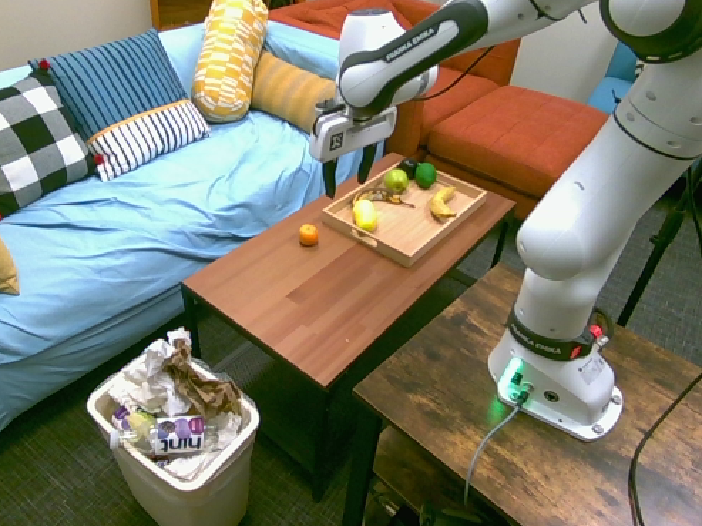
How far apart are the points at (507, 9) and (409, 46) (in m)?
0.133
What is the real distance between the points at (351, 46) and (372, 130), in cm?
18.8
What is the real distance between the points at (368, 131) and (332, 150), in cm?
9.2
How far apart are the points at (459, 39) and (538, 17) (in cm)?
10.0
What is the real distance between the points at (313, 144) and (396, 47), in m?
0.264
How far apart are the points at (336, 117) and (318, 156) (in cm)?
7.5
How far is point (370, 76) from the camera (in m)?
0.840
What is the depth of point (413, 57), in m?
0.795
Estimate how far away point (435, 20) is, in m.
0.759
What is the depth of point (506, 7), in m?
0.723
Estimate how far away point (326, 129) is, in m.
0.994
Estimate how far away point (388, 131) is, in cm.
111.6
